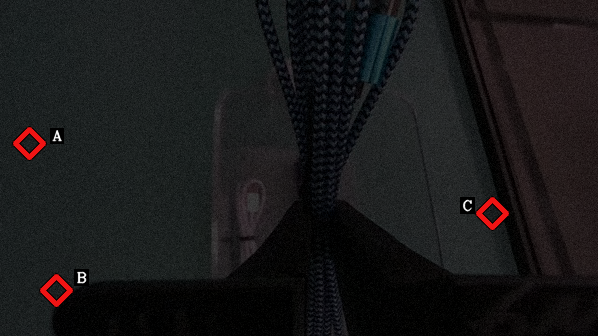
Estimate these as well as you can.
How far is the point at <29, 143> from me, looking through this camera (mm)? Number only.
261
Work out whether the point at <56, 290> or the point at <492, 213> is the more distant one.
point at <492, 213>
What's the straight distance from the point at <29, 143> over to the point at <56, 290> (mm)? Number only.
128
